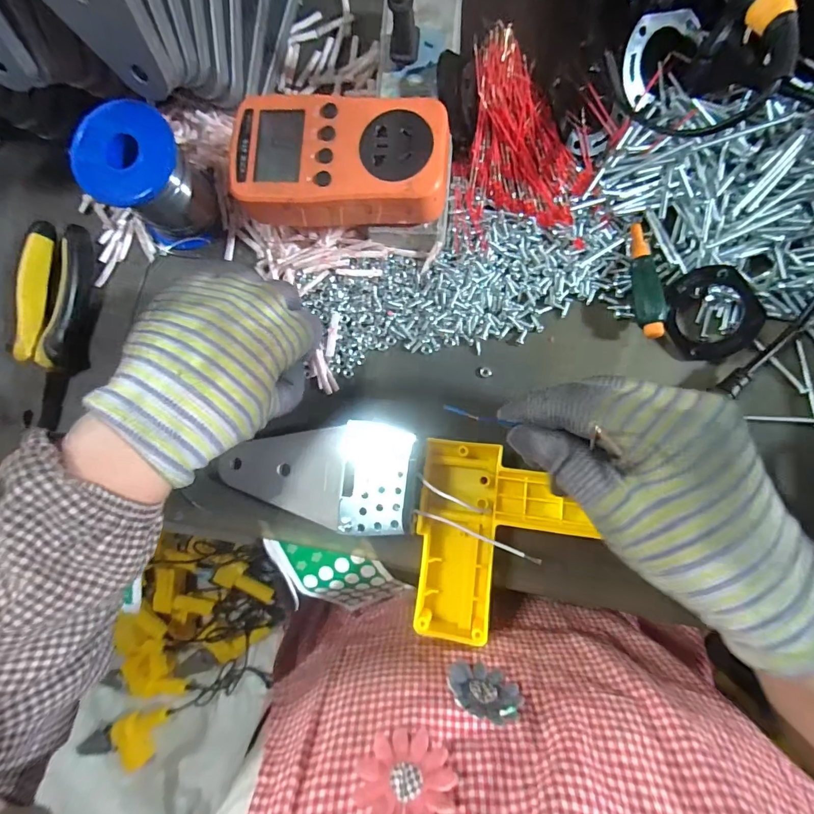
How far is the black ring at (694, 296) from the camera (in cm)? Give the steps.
Opposite edges: (665, 320), (766, 319)
Real span: about 6.4 cm
Apparent span = sqrt((766 - 665)^2 + (320 - 319)^2) = 101 px
Focal length: about 410 px
Distance = focal length * real span / apparent span = 410 * 6.4 / 101 = 26.0 cm
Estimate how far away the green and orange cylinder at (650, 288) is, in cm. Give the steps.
Opposite edges: (640, 223), (647, 337)
Real span: about 7.3 cm
Apparent span = sqrt((647 - 640)^2 + (337 - 223)^2) = 114 px
Distance = focal length * real span / apparent span = 410 * 7.3 / 114 = 26.3 cm
